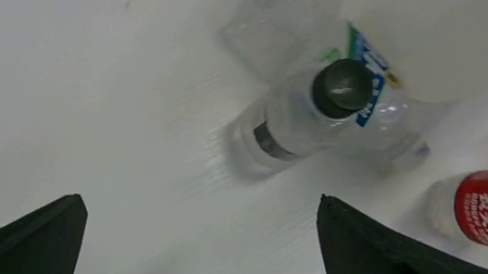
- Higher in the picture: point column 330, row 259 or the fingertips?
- the fingertips
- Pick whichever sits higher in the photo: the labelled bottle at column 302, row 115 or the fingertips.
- the labelled bottle at column 302, row 115
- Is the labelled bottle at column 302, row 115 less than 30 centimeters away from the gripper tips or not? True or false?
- true
